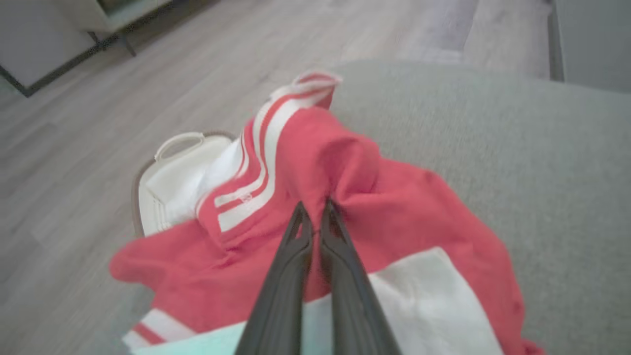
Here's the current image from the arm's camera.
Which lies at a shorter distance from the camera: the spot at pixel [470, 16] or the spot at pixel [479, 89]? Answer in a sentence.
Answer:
Between the spot at pixel [479, 89] and the spot at pixel [470, 16], the nearer to the camera turns out to be the spot at pixel [479, 89].
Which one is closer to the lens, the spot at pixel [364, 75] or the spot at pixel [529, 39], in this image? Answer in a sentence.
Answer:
Comparing the spot at pixel [364, 75] with the spot at pixel [529, 39], the nearer to the camera is the spot at pixel [364, 75].
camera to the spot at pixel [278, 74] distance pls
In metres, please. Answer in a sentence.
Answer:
In this image, the depth of the spot at pixel [278, 74] is roughly 0.947 meters.
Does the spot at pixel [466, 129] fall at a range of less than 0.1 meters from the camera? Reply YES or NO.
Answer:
NO
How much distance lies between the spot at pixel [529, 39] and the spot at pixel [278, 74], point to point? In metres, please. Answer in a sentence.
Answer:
Taking depth into account, the spot at pixel [529, 39] and the spot at pixel [278, 74] are 1.002 meters apart.
